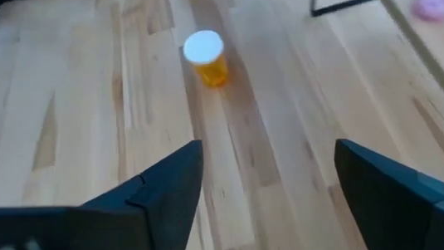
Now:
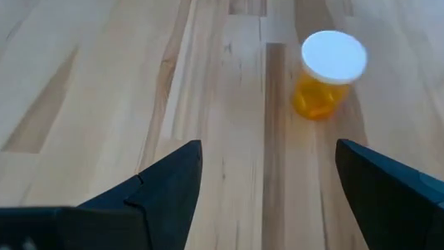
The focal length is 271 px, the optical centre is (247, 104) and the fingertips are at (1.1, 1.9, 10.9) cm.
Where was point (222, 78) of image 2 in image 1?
[155, 80]
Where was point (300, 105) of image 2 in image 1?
[205, 80]
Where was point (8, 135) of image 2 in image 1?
[33, 158]
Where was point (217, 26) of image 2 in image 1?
[142, 45]
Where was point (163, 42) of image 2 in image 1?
[109, 69]
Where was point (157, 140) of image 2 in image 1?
[124, 132]
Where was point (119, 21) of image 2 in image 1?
[75, 65]
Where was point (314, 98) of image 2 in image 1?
[213, 72]
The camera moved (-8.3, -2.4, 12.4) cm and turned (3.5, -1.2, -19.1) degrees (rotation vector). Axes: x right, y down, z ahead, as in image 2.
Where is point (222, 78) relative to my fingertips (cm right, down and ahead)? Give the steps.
In image 1: (155, 80)
Lens distortion: small
Without the rotation = (155, 80) rotated by (-3.5, 1.2, 19.1) degrees = (172, 69)
Disparity in x = 172 - 222 = -50 px
Pixels from centre = 172 - 247 = -75 px
Depth = (focal length * move right - pixels from centre * move ahead) / disparity = (271 * (-8.3) - (-75) * 12.4) / (-50) = (-2249.3 - (-930)) / (-50) = -1319.3 / (-50) = 26.4 cm
Right of the camera = (x - centre x) * depth / focal length = (222 - 247) * 26.4 / 271 = -2.4 cm
Down from the camera = (y - centre y) * depth / focal length = (78 - 104) * 26.4 / 271 = -2.5 cm
Offset = (right, down, depth) - fingertips = (-2.4, -2.5, 26.4) - (1.1, 1.9, 10.9) = (-3.5, -4.4, 15.5) cm
Would closing now pinch that exact spot? no
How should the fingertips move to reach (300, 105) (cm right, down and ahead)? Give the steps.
In image 1: (205, 80)
Lens distortion: small
Without the rotation = (205, 80) rotated by (-3.5, 1.2, 19.1) degrees = (218, 85)
Disparity in x = 218 - 300 = -82 px
Pixels from centre = 218 - 247 = -29 px
Depth = (focal length * move right - pixels from centre * move ahead) / disparity = (271 * (-8.3) - (-29) * 12.4) / (-82) = (-2249.3 - (-359.6)) / (-82) = -1889.7 / (-82) = 23.0 cm
Right of the camera = (x - centre x) * depth / focal length = (300 - 247) * 23.0 / 271 = 4.5 cm
Down from the camera = (y - centre y) * depth / focal length = (105 - 104) * 23.0 / 271 = 0.1 cm
Offset = (right, down, depth) - fingertips = (4.5, 0.1, 23.0) - (1.1, 1.9, 10.9) = (3.4, -1.8, 12.1) cm
Would closing now pinch that exact spot? no
